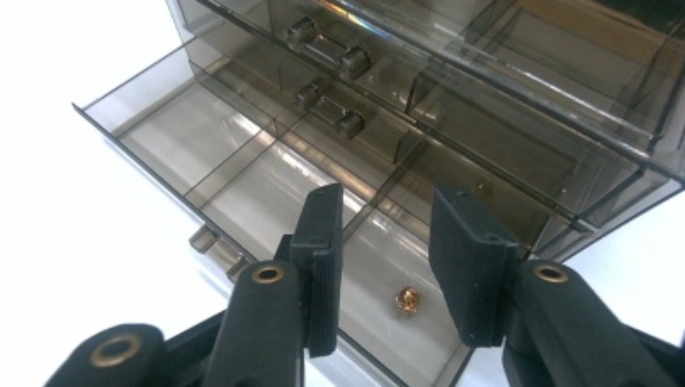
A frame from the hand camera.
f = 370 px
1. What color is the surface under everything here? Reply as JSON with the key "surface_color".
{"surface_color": "white"}
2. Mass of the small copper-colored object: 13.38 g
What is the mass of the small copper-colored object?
The small copper-colored object has a mass of 13.38 g.
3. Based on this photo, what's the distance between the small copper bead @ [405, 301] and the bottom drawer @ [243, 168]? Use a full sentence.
In the real scene, the small copper bead @ [405, 301] and the bottom drawer @ [243, 168] are separated by 11.3 centimeters, point to point.
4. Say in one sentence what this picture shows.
A black two-fingered gripper is held over an open, see-through drawer that has a small copper-colored object in it.
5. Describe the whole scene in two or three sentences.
A smoky, transparent drawer unit stands on a white surface with its lowest drawer pulled out. The drawer is split into sections by dividers, and one section holds a small, shiny copper-colored object. Two black gripper fingers reach in from the bottom of the view.
